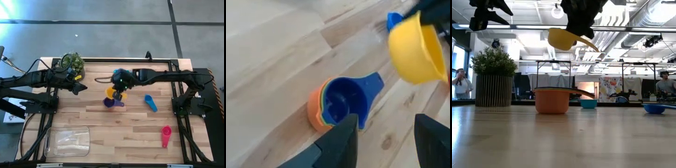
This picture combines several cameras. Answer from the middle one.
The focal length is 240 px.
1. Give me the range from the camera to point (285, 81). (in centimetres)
approx. 36.4 centimetres
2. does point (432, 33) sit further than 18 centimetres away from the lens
yep
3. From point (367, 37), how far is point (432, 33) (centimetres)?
approx. 24.6 centimetres
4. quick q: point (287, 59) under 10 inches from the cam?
nope
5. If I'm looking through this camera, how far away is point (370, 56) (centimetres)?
approx. 47.6 centimetres
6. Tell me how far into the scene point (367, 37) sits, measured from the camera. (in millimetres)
approx. 486 millimetres
